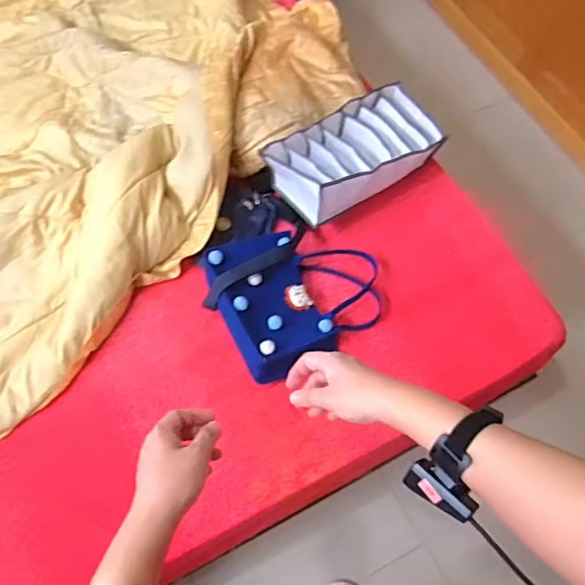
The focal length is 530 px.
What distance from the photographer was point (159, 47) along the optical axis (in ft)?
5.34

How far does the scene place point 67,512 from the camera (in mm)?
989

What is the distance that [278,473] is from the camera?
1023mm

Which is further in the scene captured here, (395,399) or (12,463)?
(12,463)

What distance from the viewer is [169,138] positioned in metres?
1.33

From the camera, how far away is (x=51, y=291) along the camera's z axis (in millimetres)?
1222

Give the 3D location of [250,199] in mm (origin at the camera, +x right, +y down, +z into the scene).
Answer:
(-104, -216, 1322)

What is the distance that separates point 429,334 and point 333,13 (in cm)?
95.9

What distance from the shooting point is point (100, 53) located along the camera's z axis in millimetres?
1535

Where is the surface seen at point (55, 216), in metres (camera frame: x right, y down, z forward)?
(-0.556, -0.169, 1.255)

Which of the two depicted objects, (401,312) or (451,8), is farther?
(451,8)

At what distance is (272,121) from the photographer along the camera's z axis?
1283 millimetres

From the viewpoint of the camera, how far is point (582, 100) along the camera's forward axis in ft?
6.46

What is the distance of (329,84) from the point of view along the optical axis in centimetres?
140.6

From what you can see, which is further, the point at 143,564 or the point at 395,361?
the point at 395,361

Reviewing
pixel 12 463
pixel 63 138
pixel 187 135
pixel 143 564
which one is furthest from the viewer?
pixel 63 138

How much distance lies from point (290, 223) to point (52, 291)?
1.900 ft

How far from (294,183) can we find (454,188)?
40.7 centimetres

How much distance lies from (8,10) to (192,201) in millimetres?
969

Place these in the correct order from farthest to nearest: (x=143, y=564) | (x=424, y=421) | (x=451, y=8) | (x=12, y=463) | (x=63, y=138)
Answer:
(x=451, y=8) → (x=63, y=138) → (x=12, y=463) → (x=424, y=421) → (x=143, y=564)

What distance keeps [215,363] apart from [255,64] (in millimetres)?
739

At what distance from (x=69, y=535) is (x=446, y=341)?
87.6cm

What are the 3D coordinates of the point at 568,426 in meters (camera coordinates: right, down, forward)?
(0.779, 0.387, 1.476)
